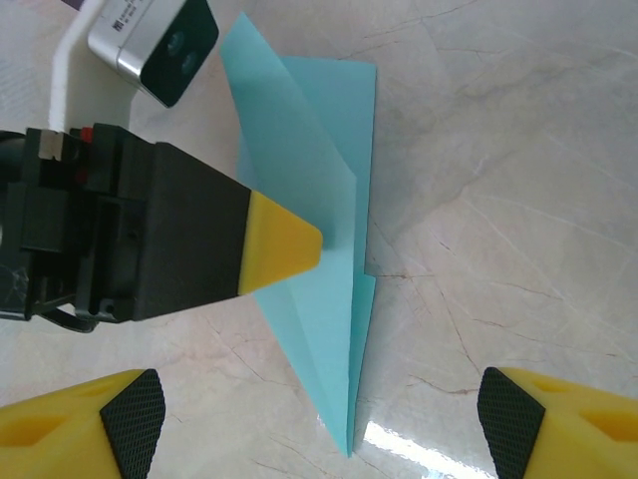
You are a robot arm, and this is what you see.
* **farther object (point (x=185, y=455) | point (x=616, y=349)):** point (x=185, y=455)
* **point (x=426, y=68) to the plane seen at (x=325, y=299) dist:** 11.5 cm
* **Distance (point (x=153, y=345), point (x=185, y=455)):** 8.0 cm
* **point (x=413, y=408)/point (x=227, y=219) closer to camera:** point (x=227, y=219)
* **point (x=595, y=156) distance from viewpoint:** 13.8 cm
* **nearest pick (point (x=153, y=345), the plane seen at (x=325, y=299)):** the plane seen at (x=325, y=299)
